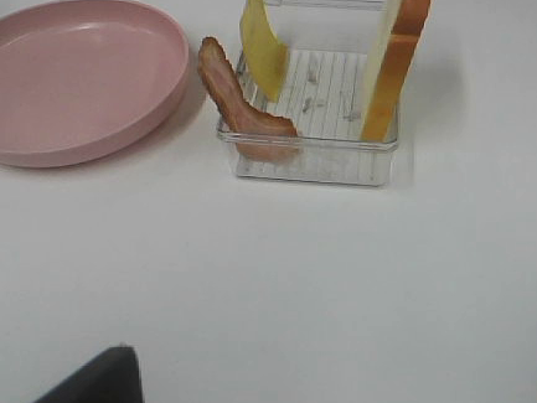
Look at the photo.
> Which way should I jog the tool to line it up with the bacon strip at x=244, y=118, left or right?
left
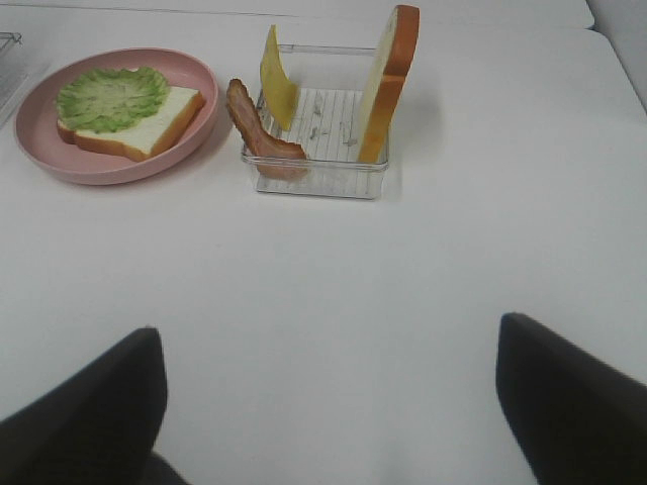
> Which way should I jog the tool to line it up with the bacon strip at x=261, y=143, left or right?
left
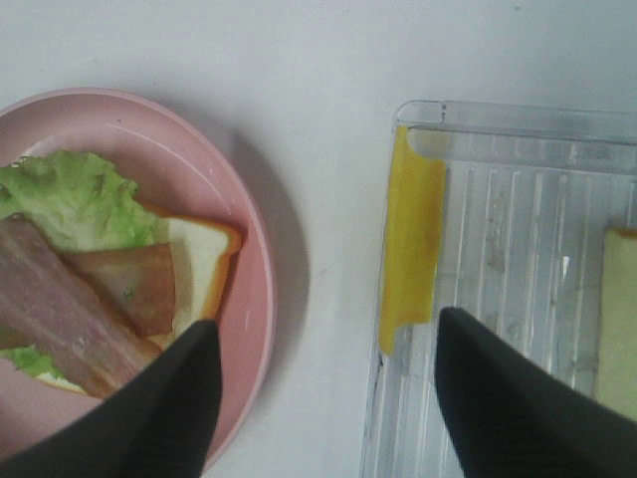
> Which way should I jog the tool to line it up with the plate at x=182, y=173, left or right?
left
